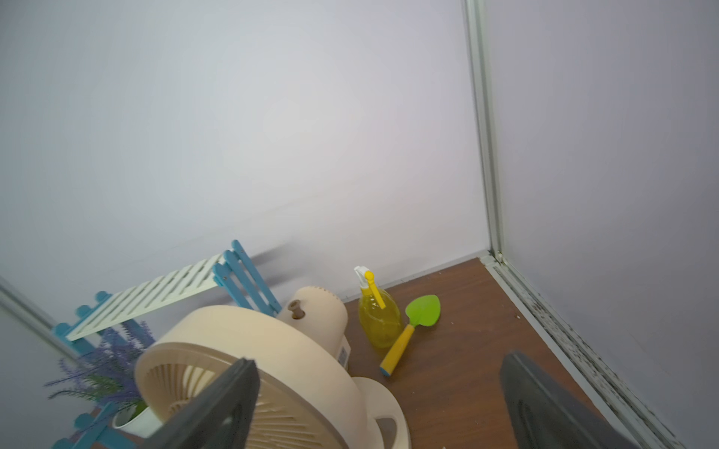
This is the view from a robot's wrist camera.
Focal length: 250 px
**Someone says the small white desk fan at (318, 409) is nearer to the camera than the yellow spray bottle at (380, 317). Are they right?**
yes

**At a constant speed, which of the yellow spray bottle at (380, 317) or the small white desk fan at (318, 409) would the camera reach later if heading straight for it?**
the yellow spray bottle

